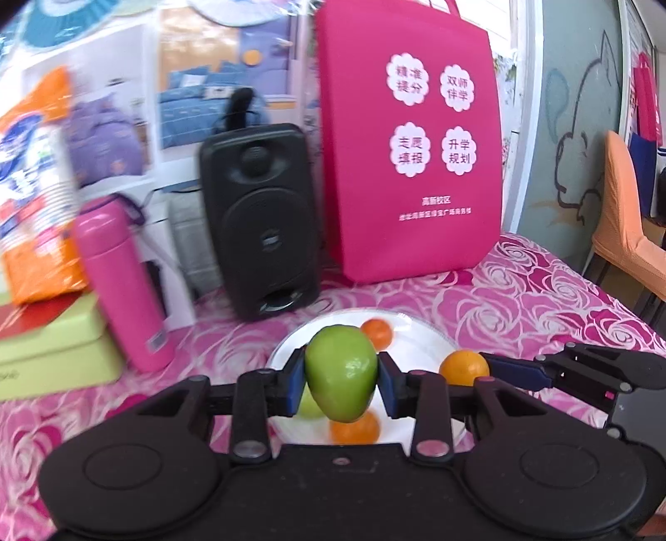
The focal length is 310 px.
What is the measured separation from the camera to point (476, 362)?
15.6 cm

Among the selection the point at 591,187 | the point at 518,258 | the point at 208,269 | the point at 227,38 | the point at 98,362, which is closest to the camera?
the point at 98,362

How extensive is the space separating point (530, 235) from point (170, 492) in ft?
3.154

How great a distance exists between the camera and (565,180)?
75.8 centimetres

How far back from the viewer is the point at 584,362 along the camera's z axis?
0.141 metres

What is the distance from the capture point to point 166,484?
0.042 meters

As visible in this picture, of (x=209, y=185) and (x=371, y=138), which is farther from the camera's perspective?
(x=371, y=138)

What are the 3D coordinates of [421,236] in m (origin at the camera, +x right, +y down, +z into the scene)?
(0.112, -0.069, 0.424)

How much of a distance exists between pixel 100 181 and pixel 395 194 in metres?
0.396

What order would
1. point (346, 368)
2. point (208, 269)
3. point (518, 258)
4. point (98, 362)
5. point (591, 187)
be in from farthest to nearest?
point (591, 187)
point (518, 258)
point (208, 269)
point (98, 362)
point (346, 368)

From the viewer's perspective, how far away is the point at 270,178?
298mm

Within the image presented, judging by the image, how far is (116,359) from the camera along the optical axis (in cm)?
27.6

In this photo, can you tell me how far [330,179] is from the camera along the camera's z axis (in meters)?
0.364

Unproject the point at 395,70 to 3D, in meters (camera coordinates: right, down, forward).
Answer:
(0.065, -0.263, 0.308)

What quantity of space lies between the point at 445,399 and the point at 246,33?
0.443 meters

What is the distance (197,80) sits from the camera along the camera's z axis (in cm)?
29.9

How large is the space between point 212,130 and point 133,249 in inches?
7.63

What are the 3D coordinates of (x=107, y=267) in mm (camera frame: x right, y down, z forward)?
(-222, -16, 232)

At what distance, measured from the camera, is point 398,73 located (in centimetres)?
31.2

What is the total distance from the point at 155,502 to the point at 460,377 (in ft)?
0.495

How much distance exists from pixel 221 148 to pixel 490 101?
0.397 m

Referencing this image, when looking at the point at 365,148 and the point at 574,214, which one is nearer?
the point at 365,148

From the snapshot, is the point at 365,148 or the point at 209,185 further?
the point at 365,148
